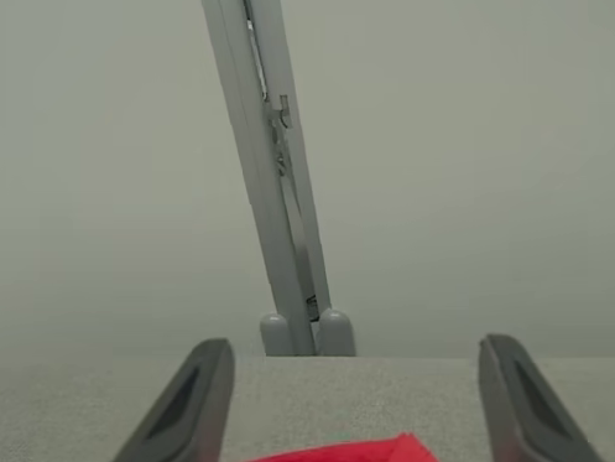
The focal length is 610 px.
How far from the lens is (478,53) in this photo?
57.6cm

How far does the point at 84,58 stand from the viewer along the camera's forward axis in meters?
0.681

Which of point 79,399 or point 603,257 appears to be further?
point 603,257

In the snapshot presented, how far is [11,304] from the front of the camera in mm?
873

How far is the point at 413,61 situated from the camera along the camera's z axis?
23.46 inches

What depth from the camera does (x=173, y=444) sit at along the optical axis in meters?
0.080

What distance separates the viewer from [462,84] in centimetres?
59.3

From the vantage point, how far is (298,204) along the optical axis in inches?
27.62

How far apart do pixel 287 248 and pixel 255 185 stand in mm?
84

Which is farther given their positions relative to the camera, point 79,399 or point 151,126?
point 151,126

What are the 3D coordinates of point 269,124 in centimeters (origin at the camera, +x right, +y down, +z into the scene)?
(-4.1, -11.2, 67.3)

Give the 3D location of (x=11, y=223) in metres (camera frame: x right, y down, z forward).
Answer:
(-0.376, -0.007, 0.807)

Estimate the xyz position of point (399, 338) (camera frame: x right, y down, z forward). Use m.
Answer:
(0.113, 0.134, 0.743)

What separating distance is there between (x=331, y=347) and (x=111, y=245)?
11.91 inches

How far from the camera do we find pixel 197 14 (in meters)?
0.630

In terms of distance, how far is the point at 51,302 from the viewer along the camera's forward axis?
0.854m

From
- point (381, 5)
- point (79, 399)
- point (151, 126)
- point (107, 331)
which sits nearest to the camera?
point (79, 399)

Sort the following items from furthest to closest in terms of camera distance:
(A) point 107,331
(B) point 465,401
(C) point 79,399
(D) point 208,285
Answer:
(A) point 107,331 → (D) point 208,285 → (C) point 79,399 → (B) point 465,401

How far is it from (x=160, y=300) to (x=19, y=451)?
0.407m

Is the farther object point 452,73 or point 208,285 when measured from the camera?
point 208,285

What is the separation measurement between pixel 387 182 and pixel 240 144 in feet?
0.540

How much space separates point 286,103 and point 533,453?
60.2cm

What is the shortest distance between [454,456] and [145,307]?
0.569 meters
